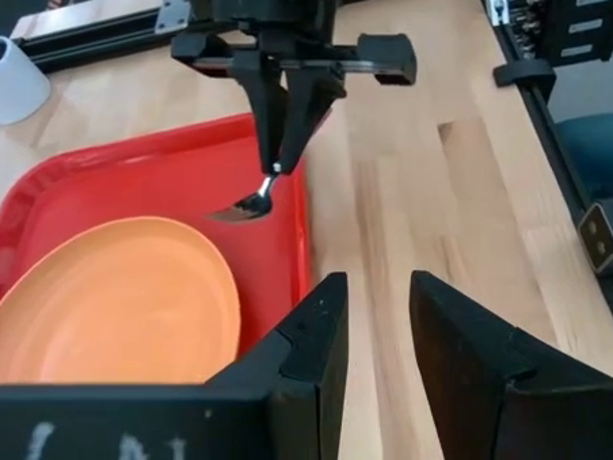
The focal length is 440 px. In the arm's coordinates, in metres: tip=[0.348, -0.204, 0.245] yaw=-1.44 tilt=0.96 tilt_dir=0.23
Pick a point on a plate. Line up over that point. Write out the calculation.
Plate: pixel (115, 315)
Where the gripper would land: (407, 442)
Gap right in the image ~ -0.261 m
Gap up in the image ~ 0.114 m
Image right, in the arm's axes = (cos(yaw), sin(yaw)) = (cos(-1.44), sin(-1.44)) = (0.130, -0.991)
Image up, in the arm's axes = (-sin(yaw), cos(yaw)) = (0.991, 0.130)
Move = gap right * image right + gap up * image up = -0.261 * (0.130, -0.991) + 0.114 * (0.991, 0.130) = (0.079, 0.273) m
New position = tip + move = (0.348, -0.204) + (0.079, 0.273) = (0.427, 0.069) m
Length of the move = sqrt(0.079**2 + 0.273**2) = 0.284 m
Lined up before moving (within 0.02 m)? 0.284 >= 0.02, so no
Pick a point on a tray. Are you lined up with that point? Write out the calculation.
Tray: pixel (174, 174)
Where the gripper would land: (407, 442)
Gap right in the image ~ -0.237 m
Gap up in the image ~ 0.278 m
Image right, in the arm's axes = (cos(yaw), sin(yaw)) = (cos(-1.44), sin(-1.44)) = (0.130, -0.991)
Image up, in the arm's axes = (-sin(yaw), cos(yaw)) = (0.991, 0.130)
Move = gap right * image right + gap up * image up = -0.237 * (0.130, -0.991) + 0.278 * (0.991, 0.130) = (0.245, 0.271) m
New position = tip + move = (0.348, -0.204) + (0.245, 0.271) = (0.593, 0.067) m
Length of the move = sqrt(0.245**2 + 0.271**2) = 0.365 m
Lined up (within 0.02 m)? 0.365 >= 0.02, so no
